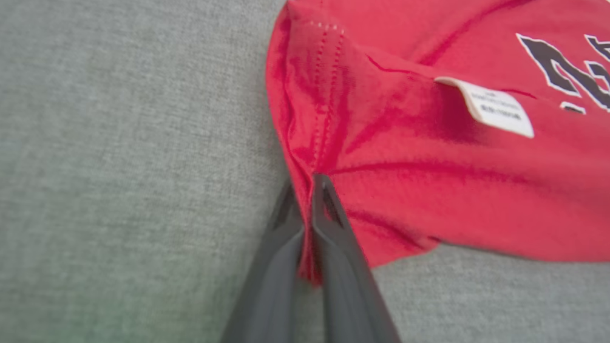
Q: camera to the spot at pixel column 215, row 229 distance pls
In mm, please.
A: about 88 mm
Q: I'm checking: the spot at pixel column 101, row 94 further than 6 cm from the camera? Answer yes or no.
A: yes
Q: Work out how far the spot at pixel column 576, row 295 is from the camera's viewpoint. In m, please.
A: about 0.109 m
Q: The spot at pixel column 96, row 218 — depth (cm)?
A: about 8.2 cm
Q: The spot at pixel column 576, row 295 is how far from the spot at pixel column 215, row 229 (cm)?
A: about 13.7 cm
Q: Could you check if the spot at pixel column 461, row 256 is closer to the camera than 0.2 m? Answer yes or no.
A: yes
